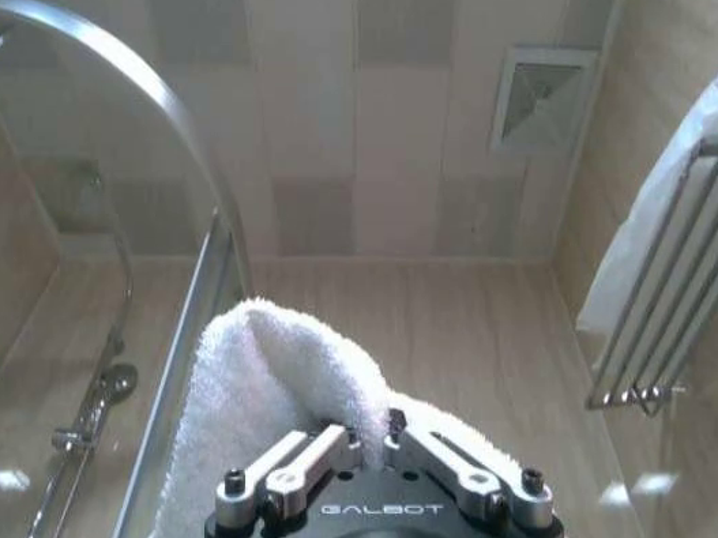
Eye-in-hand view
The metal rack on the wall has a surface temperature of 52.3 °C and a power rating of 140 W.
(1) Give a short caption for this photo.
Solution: Robot gripper holding a white towel in a bathroom
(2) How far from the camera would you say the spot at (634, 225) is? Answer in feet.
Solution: 2.7
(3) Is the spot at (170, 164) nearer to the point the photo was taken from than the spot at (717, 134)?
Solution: no
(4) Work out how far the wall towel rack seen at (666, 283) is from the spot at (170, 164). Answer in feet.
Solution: 4.6
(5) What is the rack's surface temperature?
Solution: 52.3 °C
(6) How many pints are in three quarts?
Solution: Six pints
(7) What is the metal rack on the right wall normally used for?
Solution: It is used for hanging and drying towels.
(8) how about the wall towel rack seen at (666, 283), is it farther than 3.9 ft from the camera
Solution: no
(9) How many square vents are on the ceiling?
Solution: One
